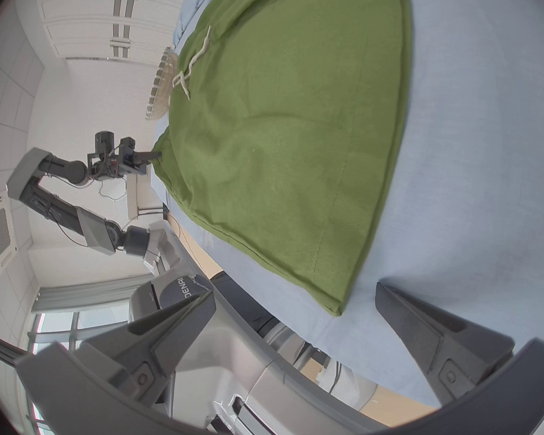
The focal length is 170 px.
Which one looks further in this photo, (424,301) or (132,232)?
(132,232)

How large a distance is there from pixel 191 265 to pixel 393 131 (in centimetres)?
32.1

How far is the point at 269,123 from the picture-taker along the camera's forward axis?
119 mm

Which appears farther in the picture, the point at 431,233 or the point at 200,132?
the point at 200,132

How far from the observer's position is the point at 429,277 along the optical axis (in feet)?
0.190

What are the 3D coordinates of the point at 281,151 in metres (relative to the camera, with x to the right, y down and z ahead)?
(0.006, -0.044, 0.113)

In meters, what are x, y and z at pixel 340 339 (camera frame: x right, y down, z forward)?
(0.043, 0.082, 0.097)

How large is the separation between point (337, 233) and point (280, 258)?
0.169ft

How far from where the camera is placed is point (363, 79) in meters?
0.066

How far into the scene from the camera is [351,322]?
0.090 metres

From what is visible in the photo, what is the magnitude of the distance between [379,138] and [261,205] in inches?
3.68

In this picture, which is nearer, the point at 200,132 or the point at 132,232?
the point at 200,132

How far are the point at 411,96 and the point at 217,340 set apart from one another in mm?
252

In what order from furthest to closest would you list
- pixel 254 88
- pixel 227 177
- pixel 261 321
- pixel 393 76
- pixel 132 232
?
pixel 132 232, pixel 261 321, pixel 227 177, pixel 254 88, pixel 393 76

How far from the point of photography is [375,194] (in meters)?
0.073

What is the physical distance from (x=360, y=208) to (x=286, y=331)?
0.777 ft

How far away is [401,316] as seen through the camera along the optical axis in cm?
5.7

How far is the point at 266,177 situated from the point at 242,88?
0.103 m

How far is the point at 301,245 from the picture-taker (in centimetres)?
10.7

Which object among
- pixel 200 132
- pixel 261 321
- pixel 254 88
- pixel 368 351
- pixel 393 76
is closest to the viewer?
pixel 393 76

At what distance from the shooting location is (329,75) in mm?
80

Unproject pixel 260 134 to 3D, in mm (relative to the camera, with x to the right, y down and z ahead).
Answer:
(-10, -65, 127)

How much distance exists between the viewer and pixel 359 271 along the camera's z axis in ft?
0.275
